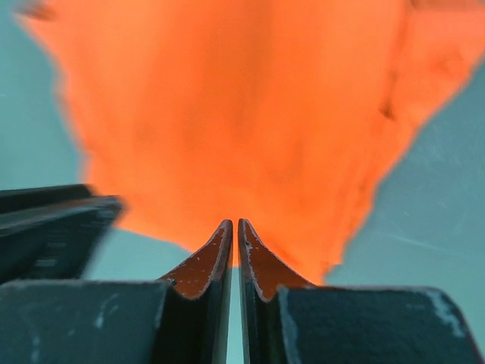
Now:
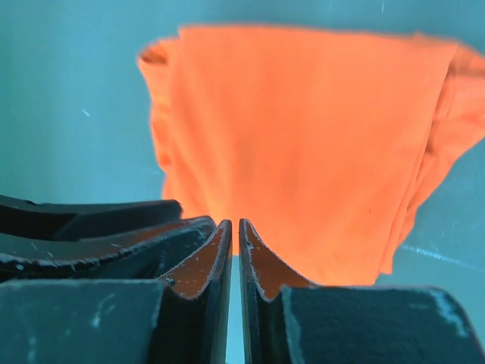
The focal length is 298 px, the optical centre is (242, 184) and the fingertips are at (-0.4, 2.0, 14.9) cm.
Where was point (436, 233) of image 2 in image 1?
[399, 213]
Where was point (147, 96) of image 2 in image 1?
[49, 60]
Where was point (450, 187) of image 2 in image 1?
[415, 158]
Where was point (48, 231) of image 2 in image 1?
out of view
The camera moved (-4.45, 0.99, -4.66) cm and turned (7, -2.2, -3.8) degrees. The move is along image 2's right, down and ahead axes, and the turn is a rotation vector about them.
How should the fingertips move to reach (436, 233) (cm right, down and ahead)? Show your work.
Match in image 1: (399, 213)
Lens distortion: small
Without the rotation = (399, 213) rotated by (-7, 2.2, 3.8) degrees = (414, 263)
Parallax in y = 263 - 233 = 30 px
Pixels from centre = 263 - 184 = 79 px
Depth = (focal length × move down - pixels from centre × move ahead) / parallax = (298 × 0.99 - 79 × (-4.66)) / 30 = (295.02 - (-368.14)) / 30 = 663.16 / 30 = 22.1 cm
Right of the camera ≈ 14.6 cm
Down from the camera ≈ 3.7 cm
Offset = (right, down, depth) - fingertips = (14.6, 3.7, 22.1) - (-0.4, 2.0, 14.9) = (15.0, 1.7, 7.2) cm
Is that point where the fingertips would close? no
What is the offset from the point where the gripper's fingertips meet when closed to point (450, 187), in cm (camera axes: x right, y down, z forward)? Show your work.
Match in image 1: (415, 158)
Lens distortion: small, but the parallax is too slight for a reliable depth
Depth by eye ≈ 21.6 cm
Right of the camera ≈ 15.3 cm
Down from the camera ≈ 0.2 cm
Offset = (right, down, depth) - fingertips = (15.3, 0.2, 21.6) - (-0.4, 2.0, 14.9) = (15.7, -1.8, 6.7) cm
Is that point where the fingertips would close? no
